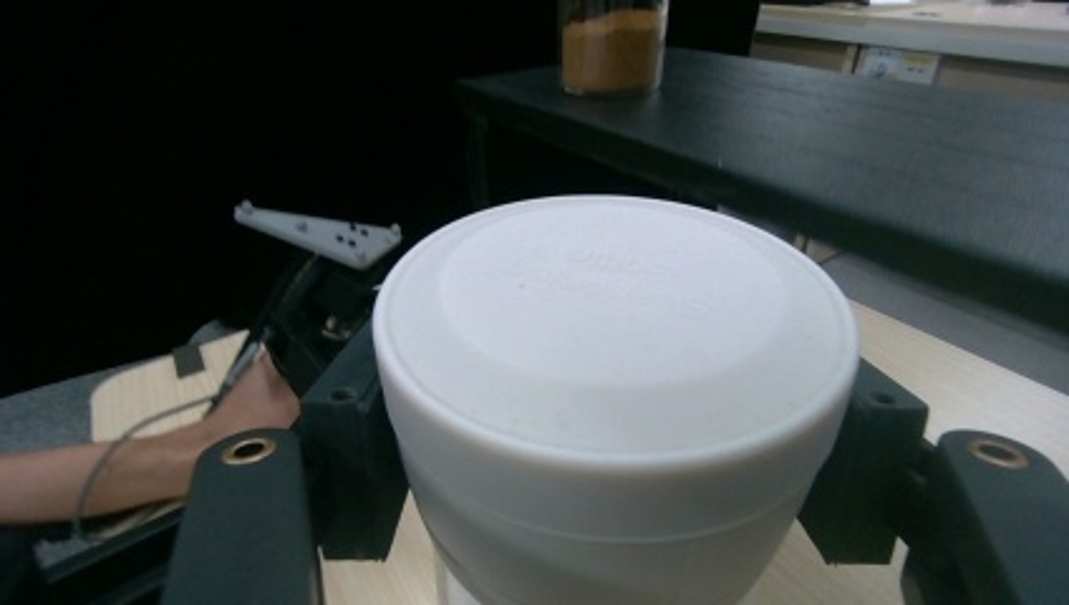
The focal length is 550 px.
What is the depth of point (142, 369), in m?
0.427
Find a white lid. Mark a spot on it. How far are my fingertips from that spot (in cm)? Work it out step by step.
Where the fingertips would meet: at (577, 334), depth ~ 11.2 cm
White lid: at (606, 326), depth ~ 6.8 cm
Ahead = object depth - fingertip depth = 6.8 - 11.2 = -4.4 cm
Right of the fingertips ~ 0.0 cm
Down from the fingertips ~ -0.4 cm
Total distance = sqrt(ahead**2 + right**2 + down**2) = sqrt((-4.4)**2 + 0.0**2 + (-0.4)**2) = 4.4 cm
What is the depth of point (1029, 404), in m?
0.380
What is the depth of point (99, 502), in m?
0.288
